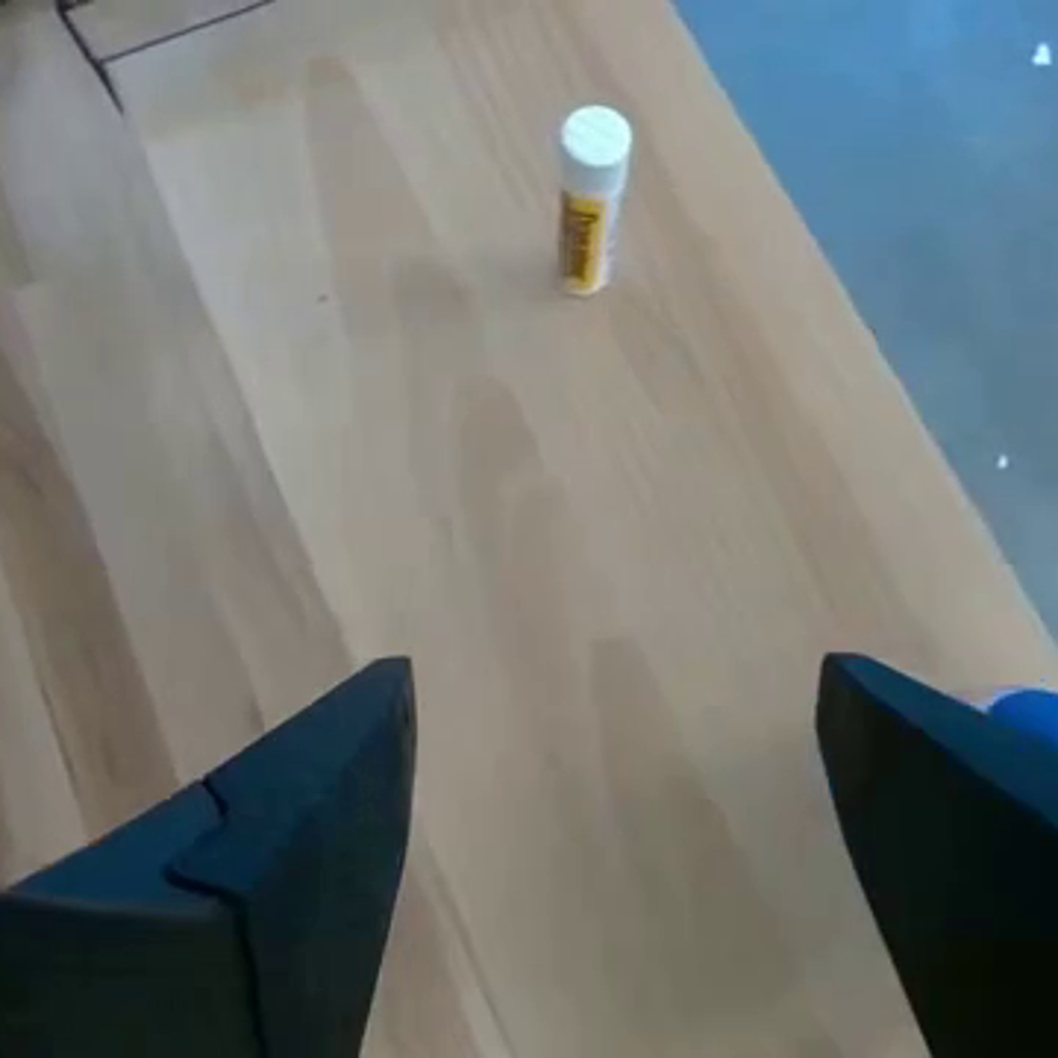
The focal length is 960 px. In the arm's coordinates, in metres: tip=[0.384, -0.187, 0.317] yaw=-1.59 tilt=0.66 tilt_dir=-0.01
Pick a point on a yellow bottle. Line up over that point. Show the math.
Yellow bottle: at (592, 201)
Going straight down, the gripper lands at: (577, 776)
Offset right in the image ≈ 0.002 m
Offset up in the image ≈ 0.150 m
Image right, in the arm's axes = (cos(yaw), sin(yaw)) = (cos(-1.59), sin(-1.59)) = (-0.019, -1.000)
Image up, in the arm's axes = (-sin(yaw), cos(yaw)) = (1.000, -0.019)
Move = offset right × image right + offset up × image up = 0.002 × (-0.019, -1.000) + 0.150 × (1.000, -0.019) = (0.150, -0.005) m
New position = tip + move = (0.384, -0.187) + (0.150, -0.005) = (0.534, -0.192) m
Distance to move = √(0.150² + (-0.005)²) = 0.150 m
Lined up before the move (within 0.02 m)? 0.150 ≥ 0.02, so no
